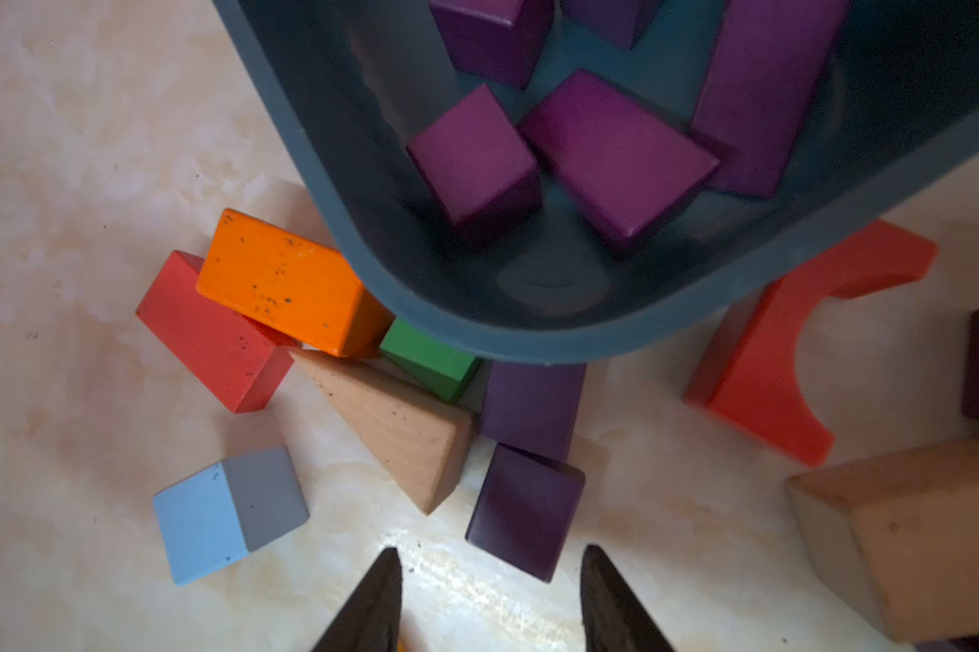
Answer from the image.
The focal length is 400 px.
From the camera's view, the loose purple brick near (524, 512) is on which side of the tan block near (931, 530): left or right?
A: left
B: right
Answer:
A
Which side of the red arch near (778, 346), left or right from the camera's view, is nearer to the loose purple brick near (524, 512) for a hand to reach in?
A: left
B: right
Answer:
A
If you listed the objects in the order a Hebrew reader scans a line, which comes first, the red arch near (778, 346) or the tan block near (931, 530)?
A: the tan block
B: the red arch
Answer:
A
